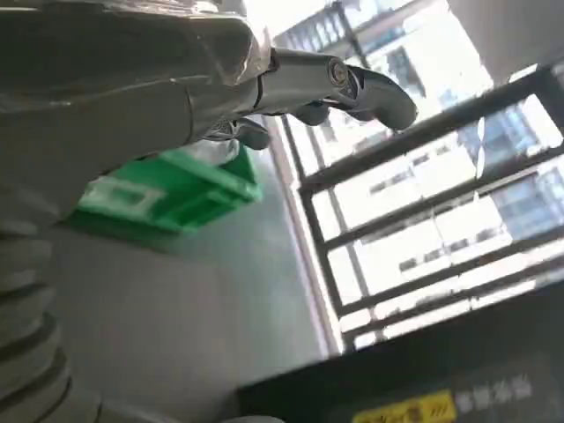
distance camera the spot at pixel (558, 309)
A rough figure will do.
0.26 metres.
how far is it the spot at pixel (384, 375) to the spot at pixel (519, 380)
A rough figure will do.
0.11 metres.
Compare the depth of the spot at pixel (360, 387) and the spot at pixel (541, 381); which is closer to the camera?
The spot at pixel (541, 381).
